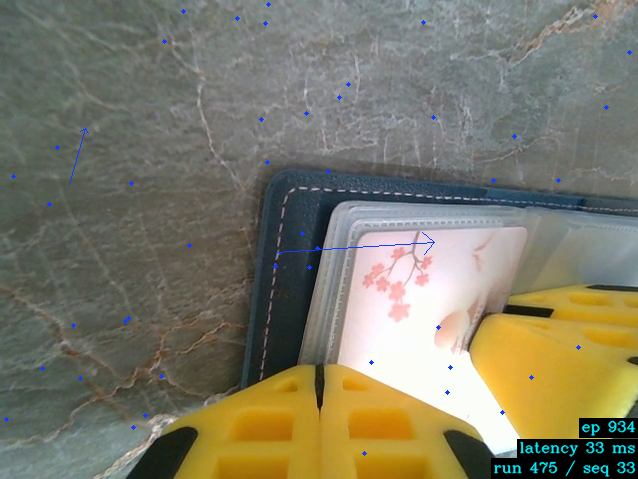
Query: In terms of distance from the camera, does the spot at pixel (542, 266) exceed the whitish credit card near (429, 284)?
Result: yes
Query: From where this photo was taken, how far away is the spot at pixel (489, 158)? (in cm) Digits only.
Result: 10.1
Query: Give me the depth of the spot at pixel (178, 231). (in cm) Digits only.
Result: 7.3
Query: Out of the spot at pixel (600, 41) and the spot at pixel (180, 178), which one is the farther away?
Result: spot at pixel (600, 41)
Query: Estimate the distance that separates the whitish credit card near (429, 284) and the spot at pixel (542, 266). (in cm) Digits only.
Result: 4.6
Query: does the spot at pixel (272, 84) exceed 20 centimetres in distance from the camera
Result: no
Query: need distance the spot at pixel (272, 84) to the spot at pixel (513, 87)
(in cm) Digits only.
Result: 6.2
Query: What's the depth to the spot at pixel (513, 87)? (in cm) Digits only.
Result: 9.5
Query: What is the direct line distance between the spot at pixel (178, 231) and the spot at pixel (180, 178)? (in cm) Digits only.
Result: 1.0
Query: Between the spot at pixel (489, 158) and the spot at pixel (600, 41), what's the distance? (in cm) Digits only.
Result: 4.3
